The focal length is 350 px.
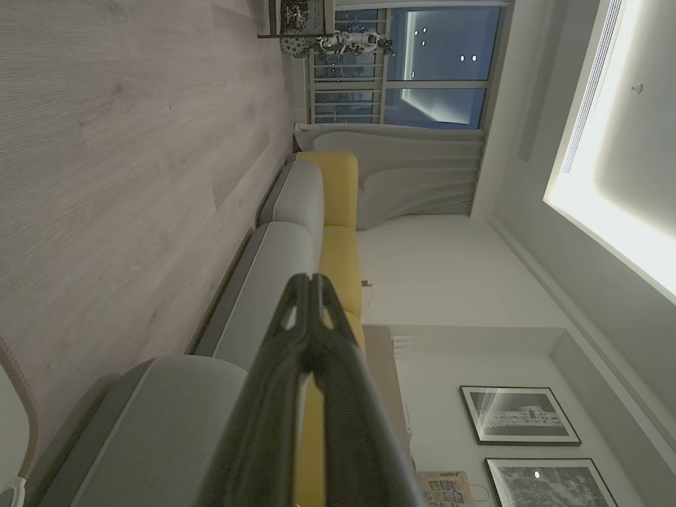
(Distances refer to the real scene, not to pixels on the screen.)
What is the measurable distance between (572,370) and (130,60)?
301.9cm

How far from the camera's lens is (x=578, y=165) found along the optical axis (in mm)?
3051

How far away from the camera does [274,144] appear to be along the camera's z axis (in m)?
2.492

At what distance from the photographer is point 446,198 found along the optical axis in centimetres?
388.0

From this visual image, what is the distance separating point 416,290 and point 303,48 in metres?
2.201

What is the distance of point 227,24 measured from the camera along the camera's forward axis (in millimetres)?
1406

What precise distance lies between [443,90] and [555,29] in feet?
3.646

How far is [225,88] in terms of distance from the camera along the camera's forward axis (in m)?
1.416

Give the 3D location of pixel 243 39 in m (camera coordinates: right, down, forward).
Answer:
(-0.469, -1.071, 1.643)

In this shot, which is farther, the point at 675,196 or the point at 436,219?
the point at 436,219

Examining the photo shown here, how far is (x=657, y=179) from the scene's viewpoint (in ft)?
7.912

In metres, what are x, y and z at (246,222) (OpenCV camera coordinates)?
(-0.487, -0.165, 1.804)

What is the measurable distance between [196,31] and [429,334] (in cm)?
225.8

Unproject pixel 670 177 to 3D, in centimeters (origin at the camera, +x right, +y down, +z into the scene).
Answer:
(223.3, -50.7, 231.9)

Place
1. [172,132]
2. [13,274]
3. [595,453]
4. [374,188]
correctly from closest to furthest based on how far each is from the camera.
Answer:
1. [13,274]
2. [172,132]
3. [595,453]
4. [374,188]

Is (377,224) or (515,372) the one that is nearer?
(515,372)

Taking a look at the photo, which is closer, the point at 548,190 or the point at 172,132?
the point at 172,132

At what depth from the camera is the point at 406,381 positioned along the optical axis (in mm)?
2384

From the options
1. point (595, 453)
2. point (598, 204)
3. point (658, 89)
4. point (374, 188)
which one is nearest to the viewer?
point (595, 453)

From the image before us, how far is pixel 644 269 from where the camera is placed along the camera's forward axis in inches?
89.28

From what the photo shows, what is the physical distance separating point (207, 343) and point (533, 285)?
111.32 inches

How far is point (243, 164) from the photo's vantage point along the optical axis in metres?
1.715

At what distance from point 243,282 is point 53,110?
0.904 m
